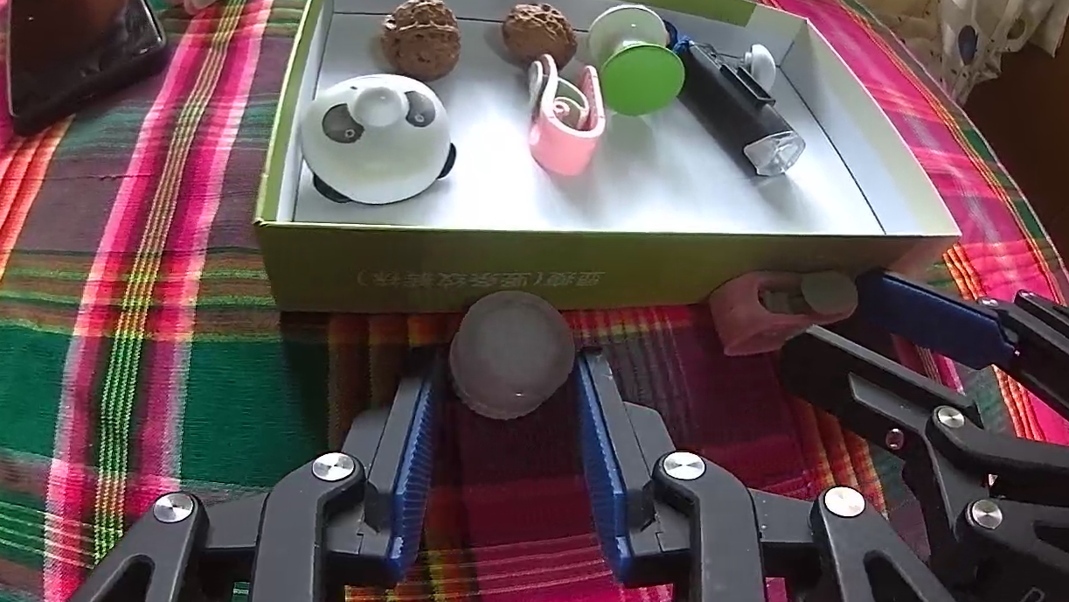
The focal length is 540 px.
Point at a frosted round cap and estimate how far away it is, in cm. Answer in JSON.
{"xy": [512, 365], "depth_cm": 11.4}
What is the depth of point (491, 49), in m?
0.21
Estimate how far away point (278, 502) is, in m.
0.07
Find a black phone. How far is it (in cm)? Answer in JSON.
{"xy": [73, 26], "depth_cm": 16.8}
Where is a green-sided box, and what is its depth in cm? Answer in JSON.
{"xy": [593, 276], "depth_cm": 13.0}
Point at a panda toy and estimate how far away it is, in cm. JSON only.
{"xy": [375, 149], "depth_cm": 14.6}
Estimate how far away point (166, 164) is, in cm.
14.9
